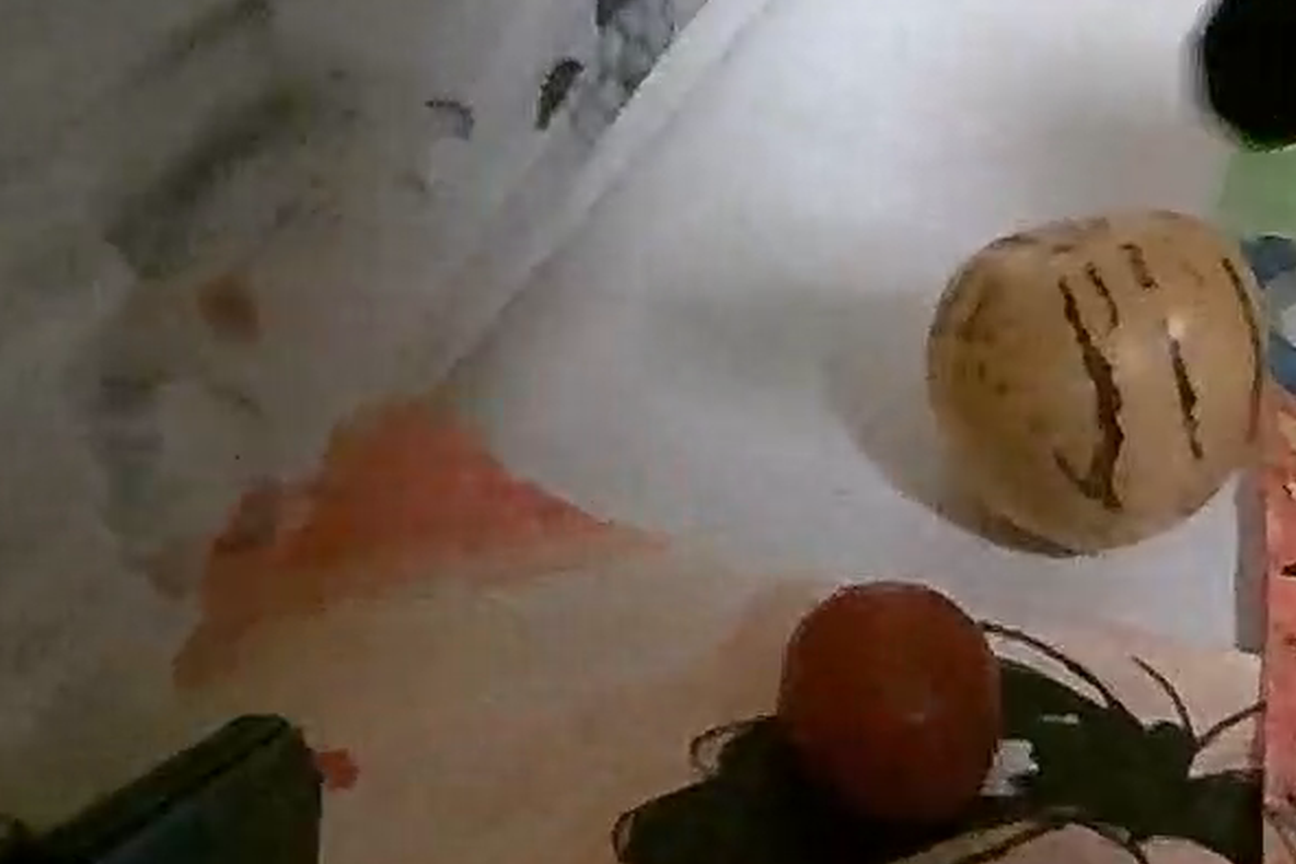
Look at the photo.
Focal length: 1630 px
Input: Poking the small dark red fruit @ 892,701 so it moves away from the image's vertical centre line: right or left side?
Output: left
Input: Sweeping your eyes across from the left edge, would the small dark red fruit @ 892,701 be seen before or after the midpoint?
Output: after
